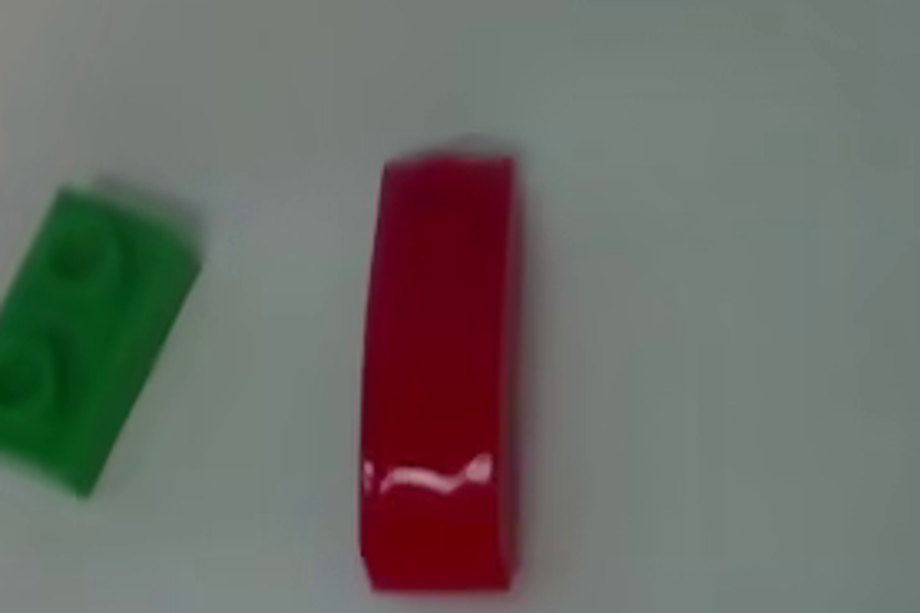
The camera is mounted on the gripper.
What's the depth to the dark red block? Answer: 217 mm
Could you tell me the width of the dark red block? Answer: 17 mm
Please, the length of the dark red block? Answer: 50 mm
